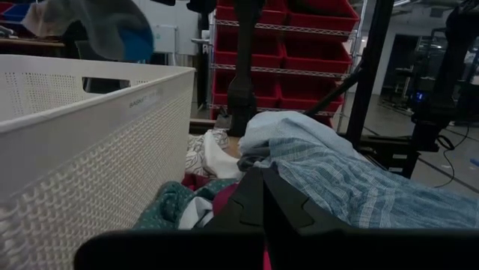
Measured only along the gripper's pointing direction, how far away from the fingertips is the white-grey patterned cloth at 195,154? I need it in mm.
It's 331 millimeters.
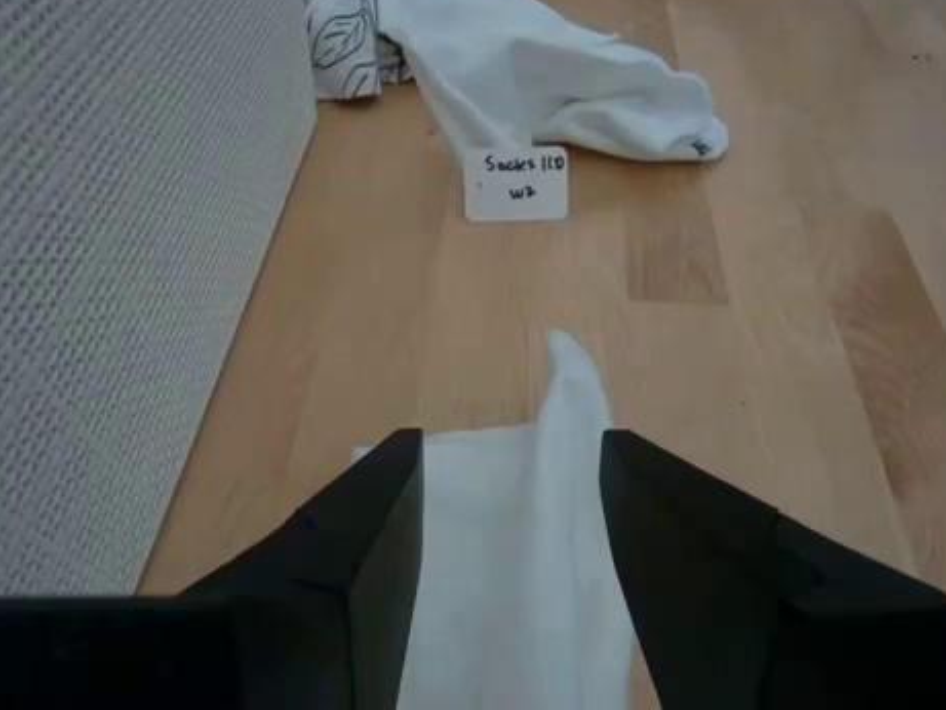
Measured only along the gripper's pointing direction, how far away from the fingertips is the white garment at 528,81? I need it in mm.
It's 252 millimeters.
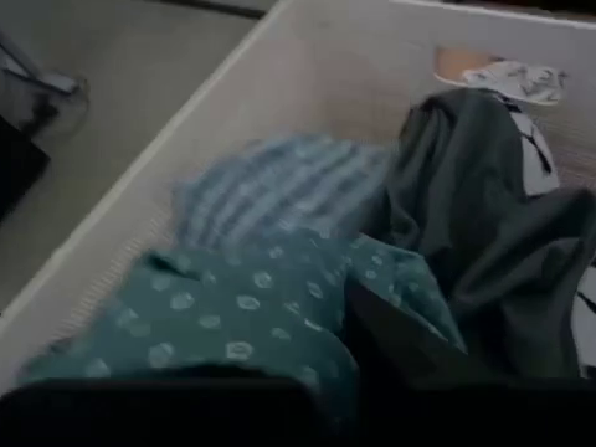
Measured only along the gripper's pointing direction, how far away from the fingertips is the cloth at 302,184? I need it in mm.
It's 138 millimeters.
